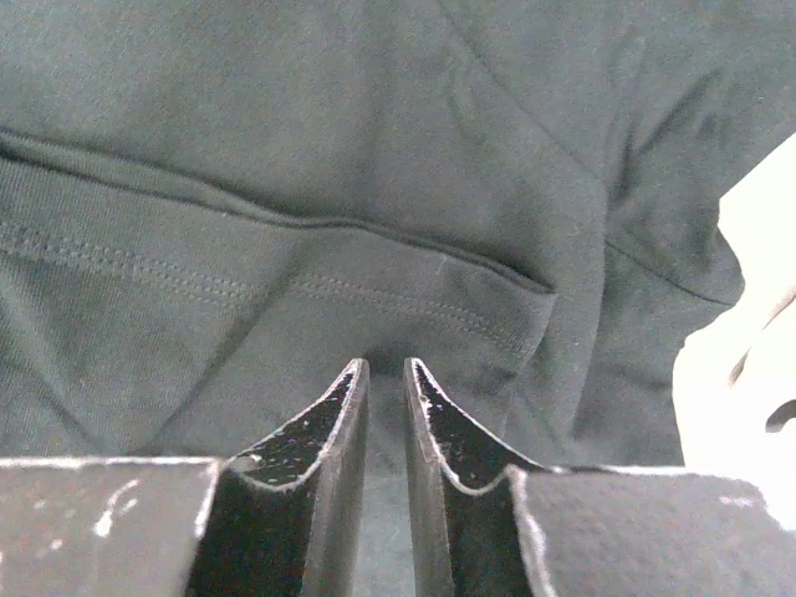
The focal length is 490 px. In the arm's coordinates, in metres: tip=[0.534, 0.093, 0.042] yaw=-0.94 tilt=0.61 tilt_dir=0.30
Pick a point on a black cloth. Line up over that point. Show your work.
Black cloth: pixel (258, 195)
Spot straight below the gripper: (383, 364)
Error right in the image: about -0.034 m
Error up in the image: about 0.051 m
Image right, in the arm's axes = (cos(yaw), sin(yaw)) = (cos(-0.94), sin(-0.94)) = (0.590, -0.808)
Image up, in the arm's axes = (-sin(yaw), cos(yaw)) = (0.808, 0.590)
Move = error right * image right + error up * image up = -0.034 * (0.590, -0.808) + 0.051 * (0.808, 0.590) = (0.021, 0.058) m
Goal = tip + move = (0.534, 0.093) + (0.021, 0.058) = (0.555, 0.151) m
Length of the move = sqrt(0.021^2 + 0.058^2) = 0.062 m
Lined up before moving (within 0.02 m)? 0.062 >= 0.02, so no
